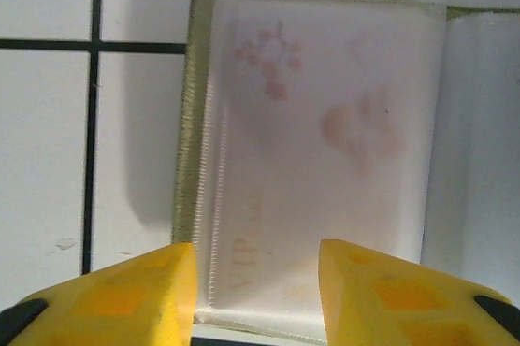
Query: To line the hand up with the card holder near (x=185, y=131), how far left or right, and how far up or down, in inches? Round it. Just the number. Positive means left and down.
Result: (+1, -1)
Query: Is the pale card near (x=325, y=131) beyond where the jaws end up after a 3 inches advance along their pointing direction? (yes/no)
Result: No.
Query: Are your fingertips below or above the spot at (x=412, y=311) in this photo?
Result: Above.
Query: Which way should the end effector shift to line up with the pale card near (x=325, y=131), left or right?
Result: right
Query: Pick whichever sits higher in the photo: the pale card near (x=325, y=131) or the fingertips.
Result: The pale card near (x=325, y=131).
